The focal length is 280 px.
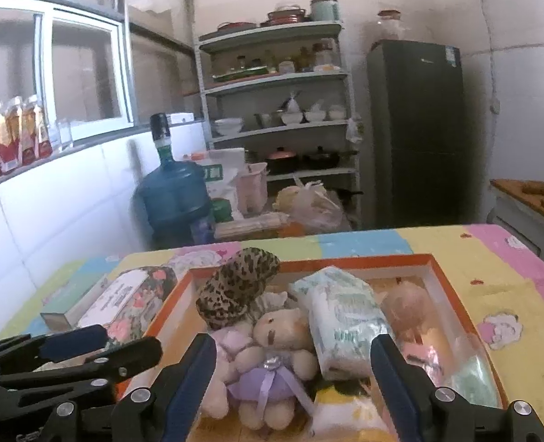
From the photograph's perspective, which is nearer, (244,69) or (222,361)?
(222,361)

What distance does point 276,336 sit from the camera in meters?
0.190

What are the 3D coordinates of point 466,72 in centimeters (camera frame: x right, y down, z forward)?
(134.6, -115.8, 147.2)

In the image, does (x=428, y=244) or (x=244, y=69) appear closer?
(x=428, y=244)

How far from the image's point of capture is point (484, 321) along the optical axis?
20.8 centimetres

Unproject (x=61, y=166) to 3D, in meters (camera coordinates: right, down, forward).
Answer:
(-0.582, -0.175, 0.614)

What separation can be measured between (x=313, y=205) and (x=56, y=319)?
3.054ft

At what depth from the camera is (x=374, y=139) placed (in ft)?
6.367

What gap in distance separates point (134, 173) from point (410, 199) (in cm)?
161.7

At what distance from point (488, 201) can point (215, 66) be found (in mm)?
2248

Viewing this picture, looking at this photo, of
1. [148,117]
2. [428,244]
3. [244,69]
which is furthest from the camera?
[244,69]

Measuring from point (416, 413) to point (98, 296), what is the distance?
34.1 centimetres

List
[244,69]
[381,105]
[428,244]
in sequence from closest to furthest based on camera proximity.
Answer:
[428,244]
[381,105]
[244,69]

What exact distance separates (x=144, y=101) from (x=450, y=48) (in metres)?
1.878

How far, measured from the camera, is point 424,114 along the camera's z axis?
4.925ft

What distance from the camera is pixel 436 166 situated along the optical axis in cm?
161.5

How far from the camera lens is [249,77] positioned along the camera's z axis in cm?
174.5

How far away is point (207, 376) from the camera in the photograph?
9.6cm

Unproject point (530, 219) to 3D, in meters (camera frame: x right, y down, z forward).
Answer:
(0.836, -0.046, 0.635)

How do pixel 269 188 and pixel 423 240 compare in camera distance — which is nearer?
pixel 423 240

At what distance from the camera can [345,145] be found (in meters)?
2.032

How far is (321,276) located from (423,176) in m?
1.718

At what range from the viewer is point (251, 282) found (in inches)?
9.53
